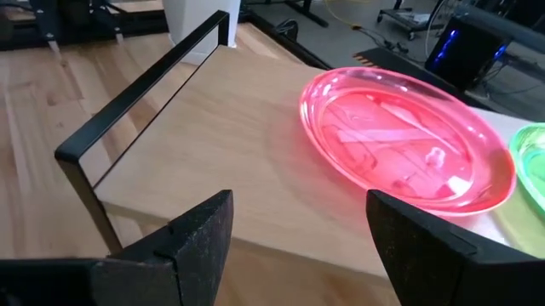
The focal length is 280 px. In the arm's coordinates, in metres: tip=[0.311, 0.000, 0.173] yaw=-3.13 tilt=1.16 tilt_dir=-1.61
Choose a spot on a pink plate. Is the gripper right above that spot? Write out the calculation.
Pink plate: pixel (398, 135)
Where the gripper would land: (289, 250)
Error right in the image ≈ 0.085 m
Error up in the image ≈ 0.095 m
Image right, in the arm's axes = (cos(yaw), sin(yaw)) = (cos(-3.13), sin(-3.13)) = (-1.000, -0.012)
Image up, in the arm's axes = (-sin(yaw), cos(yaw)) = (0.012, -1.000)
Move = error right × image right + error up × image up = 0.085 × (-1.000, -0.012) + 0.095 × (0.012, -1.000) = (-0.084, -0.096) m
Goal = tip + move = (0.311, 0.000) + (-0.084, -0.096) = (0.227, -0.096) m
Distance to move = √((-0.084)² + (-0.096)²) = 0.128 m
Lined up (within 0.02 m)? 0.128 ≥ 0.02, so no
